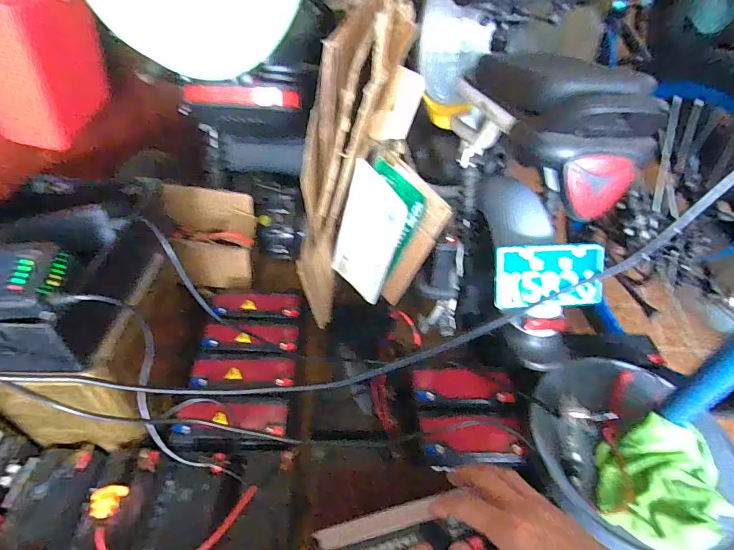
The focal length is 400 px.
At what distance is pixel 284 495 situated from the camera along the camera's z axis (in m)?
0.559

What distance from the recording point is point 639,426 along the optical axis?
1.720 feet

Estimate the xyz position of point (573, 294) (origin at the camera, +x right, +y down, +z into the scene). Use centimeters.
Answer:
(30.6, 2.9, 59.3)

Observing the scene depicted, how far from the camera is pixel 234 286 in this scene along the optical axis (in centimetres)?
88.8

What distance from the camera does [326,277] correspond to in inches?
29.89

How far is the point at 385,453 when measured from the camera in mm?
668

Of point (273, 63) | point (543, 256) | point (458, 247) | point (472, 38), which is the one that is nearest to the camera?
point (543, 256)

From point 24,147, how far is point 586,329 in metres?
1.241

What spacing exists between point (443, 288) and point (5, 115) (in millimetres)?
726

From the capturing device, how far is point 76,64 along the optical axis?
0.600 meters

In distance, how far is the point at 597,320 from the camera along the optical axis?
40.21 inches

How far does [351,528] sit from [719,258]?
3.485 feet

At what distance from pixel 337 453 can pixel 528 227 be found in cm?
49.7

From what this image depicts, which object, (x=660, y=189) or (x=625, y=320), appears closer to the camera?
(x=660, y=189)

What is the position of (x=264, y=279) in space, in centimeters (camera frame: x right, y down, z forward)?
(-24.8, 1.0, 97.7)

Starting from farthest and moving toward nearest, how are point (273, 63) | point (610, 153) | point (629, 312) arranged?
point (629, 312)
point (273, 63)
point (610, 153)

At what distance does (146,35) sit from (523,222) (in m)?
0.600

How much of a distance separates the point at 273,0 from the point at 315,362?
686 mm

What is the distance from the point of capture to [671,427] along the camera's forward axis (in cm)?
50.3

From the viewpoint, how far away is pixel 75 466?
22.43 inches

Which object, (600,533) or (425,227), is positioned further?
(425,227)

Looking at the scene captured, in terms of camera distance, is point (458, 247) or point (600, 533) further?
point (458, 247)

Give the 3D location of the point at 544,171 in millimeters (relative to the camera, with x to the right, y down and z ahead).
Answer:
(216, -126, 490)
